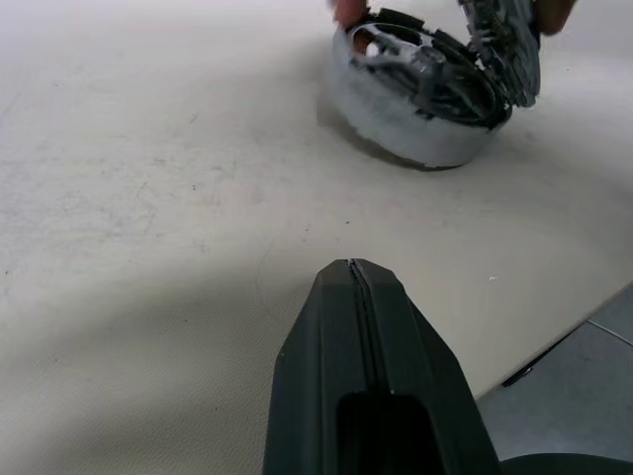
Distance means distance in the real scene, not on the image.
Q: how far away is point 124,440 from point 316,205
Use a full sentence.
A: A string stretched from point 316,205 to point 124,440 would measure 8.7 cm.
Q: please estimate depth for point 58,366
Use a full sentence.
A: Point 58,366 appears at a camera distance of 9.1 cm.
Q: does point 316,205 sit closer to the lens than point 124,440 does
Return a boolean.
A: false
